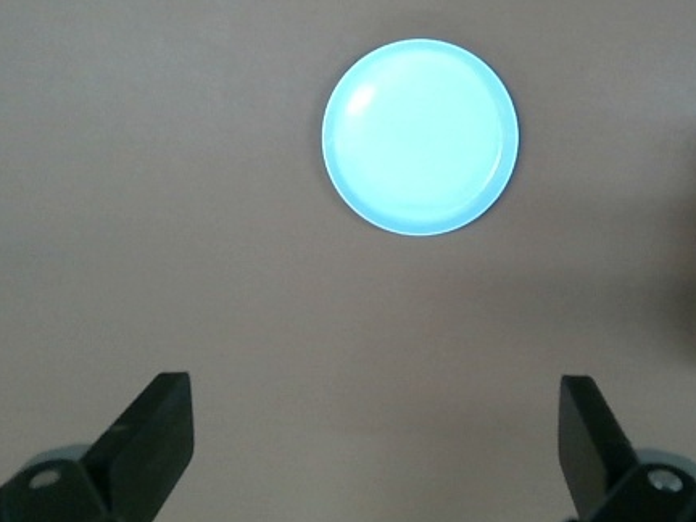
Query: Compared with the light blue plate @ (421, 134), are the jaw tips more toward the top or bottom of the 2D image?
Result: bottom
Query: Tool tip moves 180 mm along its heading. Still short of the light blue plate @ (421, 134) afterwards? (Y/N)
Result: Y
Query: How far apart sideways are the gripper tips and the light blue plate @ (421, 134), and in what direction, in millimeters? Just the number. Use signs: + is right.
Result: 16
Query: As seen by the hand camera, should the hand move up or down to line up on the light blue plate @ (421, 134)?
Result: up
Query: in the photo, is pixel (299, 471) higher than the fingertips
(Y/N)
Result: N
